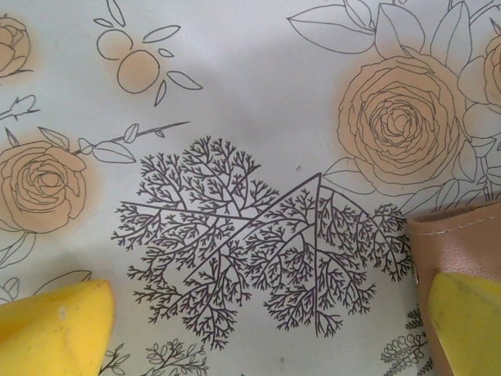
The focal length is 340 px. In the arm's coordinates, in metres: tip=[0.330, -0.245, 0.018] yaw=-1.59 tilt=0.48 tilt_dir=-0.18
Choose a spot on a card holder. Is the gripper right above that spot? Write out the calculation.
Card holder: pixel (491, 240)
Where the gripper would land: (271, 287)
Gap right in the picture ≈ 0.061 m
Gap up in the picture ≈ 0.014 m
Picture right, in the arm's axes = (cos(yaw), sin(yaw)) = (cos(-1.59), sin(-1.59)) = (-0.019, -1.000)
Picture up, in the arm's axes = (-sin(yaw), cos(yaw)) = (1.000, -0.019)
Move = gap right × picture right + gap up × picture up = 0.061 × (-0.019, -1.000) + 0.014 × (1.000, -0.019) = (0.013, -0.061) m
Goal = tip + move = (0.330, -0.245) + (0.013, -0.061) = (0.343, -0.306) m
Length of the move = √(0.013² + (-0.061)²) = 0.062 m
Lined up (within 0.02 m)? 0.062 ≥ 0.02, so no
